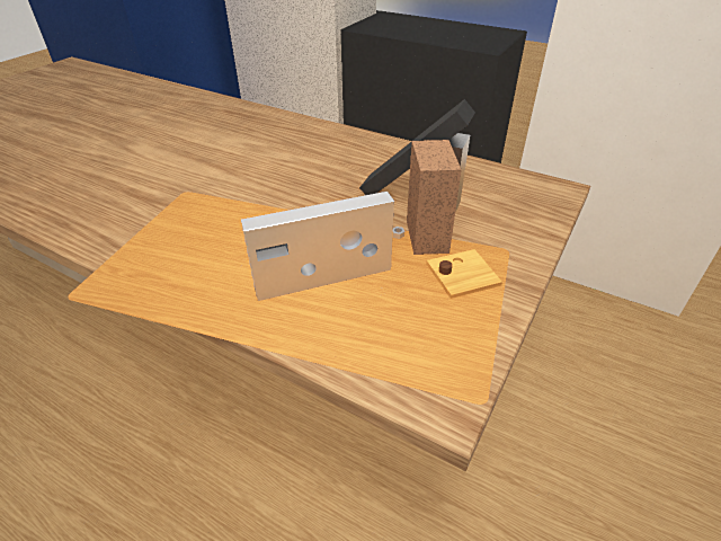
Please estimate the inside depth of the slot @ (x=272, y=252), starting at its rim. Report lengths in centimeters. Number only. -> 2.1
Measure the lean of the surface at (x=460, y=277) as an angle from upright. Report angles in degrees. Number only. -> 90
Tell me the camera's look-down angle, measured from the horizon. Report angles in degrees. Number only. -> 41
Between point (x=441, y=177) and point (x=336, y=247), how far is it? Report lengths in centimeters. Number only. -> 17.6
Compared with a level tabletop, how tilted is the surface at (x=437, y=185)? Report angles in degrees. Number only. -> 90
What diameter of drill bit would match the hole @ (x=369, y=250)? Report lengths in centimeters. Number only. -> 2.4
